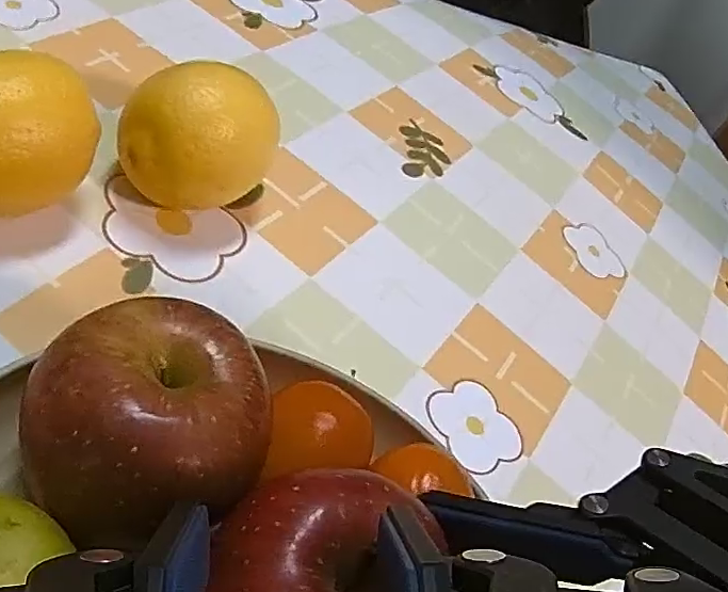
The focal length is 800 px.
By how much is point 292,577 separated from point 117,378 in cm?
5.9

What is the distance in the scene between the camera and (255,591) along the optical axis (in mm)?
147

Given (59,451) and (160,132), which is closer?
(59,451)

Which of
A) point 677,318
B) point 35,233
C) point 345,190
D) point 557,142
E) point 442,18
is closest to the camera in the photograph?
point 35,233

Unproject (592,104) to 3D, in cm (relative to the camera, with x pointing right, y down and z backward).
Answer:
(16.8, -14.0, -55.6)

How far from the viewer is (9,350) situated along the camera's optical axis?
22.7cm

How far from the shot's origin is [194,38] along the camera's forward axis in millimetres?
378

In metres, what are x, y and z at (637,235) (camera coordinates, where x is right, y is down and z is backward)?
(0.164, -0.037, -0.458)

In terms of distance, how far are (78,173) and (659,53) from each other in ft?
4.641

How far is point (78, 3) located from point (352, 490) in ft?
0.973

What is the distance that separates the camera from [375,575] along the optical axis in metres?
0.155

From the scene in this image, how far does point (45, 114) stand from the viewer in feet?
0.768

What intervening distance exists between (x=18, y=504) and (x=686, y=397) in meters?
0.325

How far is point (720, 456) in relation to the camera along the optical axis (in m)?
0.363

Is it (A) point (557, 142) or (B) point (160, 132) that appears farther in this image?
(A) point (557, 142)

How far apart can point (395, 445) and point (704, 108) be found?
1.419m

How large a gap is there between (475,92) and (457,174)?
95 mm

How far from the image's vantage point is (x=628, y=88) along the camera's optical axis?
2.039 feet

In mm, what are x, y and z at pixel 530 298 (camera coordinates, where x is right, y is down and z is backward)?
(77, 1, -366)

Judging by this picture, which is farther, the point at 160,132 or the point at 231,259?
the point at 231,259

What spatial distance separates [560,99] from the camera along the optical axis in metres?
0.528

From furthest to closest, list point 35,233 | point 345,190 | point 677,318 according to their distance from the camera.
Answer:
point 677,318 → point 345,190 → point 35,233

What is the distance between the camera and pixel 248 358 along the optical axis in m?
0.197
